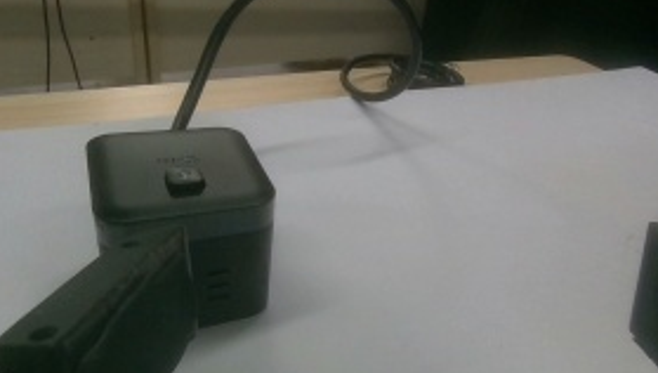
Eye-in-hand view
### Pixel (102, 152) — depth in inches? Round it. Say it as you would aloud.
eight inches

### distance pixel (102, 152) and pixel (48, 175)
(in inches) Round it. Say it as you would aloud.
four inches

### Quick one: depth of pixel (17, 76) in inches? Round it. Say it as you would aloud.
forty-nine inches

### what is distance of pixel (515, 152) to the camera
(in inches) Round it. Say it as you would aloud.
fourteen inches

### How far from the camera would you say pixel (324, 334) is in inches? Round it. Say it as you would aloud.
eight inches

### Which is farther out, pixel (86, 197) or pixel (380, 334)?
pixel (86, 197)

### How far is pixel (515, 152) to pixel (86, 197) in inches? Round it. Say it as you would aloud.
eleven inches

### distance camera pixel (48, 175)
(in inches) Round it. Say it as you would aloud.
eleven inches

